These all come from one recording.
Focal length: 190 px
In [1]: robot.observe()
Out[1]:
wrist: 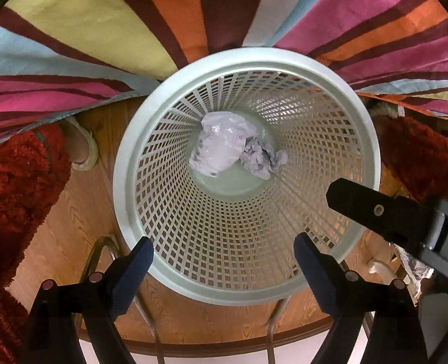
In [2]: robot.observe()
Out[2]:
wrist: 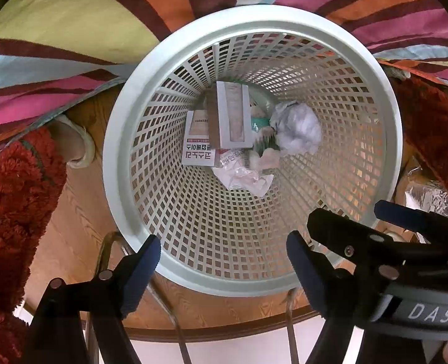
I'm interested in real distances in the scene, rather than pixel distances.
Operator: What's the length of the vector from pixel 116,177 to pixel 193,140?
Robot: ~0.156 meters
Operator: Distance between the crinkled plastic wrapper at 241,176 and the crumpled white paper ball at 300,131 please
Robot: ~0.112 meters
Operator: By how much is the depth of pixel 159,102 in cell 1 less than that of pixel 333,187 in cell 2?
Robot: 0.099 meters
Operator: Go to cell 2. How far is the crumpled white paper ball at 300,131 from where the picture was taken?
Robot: ~0.200 meters
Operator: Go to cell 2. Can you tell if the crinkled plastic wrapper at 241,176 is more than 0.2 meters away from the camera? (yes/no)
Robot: Yes
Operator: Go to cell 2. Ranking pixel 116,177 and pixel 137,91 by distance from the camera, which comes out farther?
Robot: Pixel 116,177
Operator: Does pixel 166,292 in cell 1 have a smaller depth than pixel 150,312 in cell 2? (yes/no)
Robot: Yes
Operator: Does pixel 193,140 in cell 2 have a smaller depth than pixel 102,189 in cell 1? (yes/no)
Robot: Yes
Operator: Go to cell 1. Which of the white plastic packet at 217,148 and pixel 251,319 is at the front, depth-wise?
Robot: The white plastic packet at 217,148
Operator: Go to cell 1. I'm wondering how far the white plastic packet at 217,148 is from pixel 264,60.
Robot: ~0.192 meters
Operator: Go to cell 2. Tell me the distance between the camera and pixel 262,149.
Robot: ~0.254 meters
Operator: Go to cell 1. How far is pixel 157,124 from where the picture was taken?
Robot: ~0.134 meters
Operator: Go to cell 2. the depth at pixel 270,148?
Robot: ~0.247 meters
